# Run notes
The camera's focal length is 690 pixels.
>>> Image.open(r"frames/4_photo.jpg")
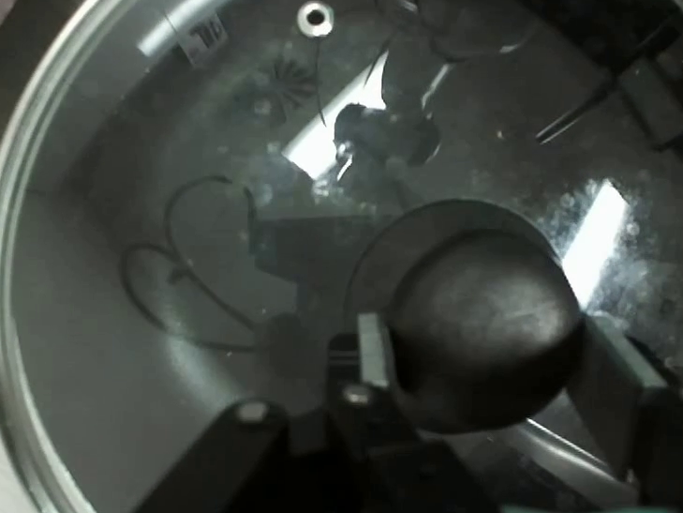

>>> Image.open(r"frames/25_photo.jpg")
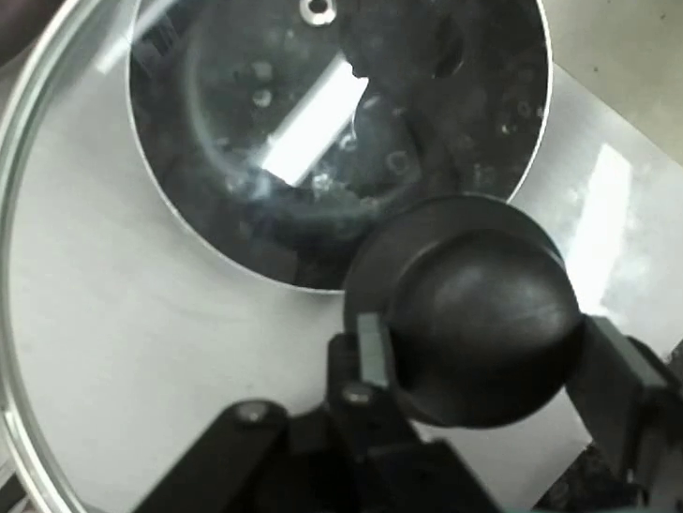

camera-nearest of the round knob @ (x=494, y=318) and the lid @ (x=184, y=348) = The round knob
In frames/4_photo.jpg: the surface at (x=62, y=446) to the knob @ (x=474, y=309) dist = 12.6cm
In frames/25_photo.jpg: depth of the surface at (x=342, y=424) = 11.7cm
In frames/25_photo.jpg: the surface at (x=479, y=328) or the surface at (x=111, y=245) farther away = The surface at (x=111, y=245)
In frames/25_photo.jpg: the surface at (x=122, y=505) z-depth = 58.3cm
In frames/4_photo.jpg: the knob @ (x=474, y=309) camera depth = 15.4cm
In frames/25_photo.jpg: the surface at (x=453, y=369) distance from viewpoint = 15.3cm
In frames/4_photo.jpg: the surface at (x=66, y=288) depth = 20.6cm
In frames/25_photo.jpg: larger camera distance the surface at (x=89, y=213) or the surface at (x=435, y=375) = The surface at (x=89, y=213)
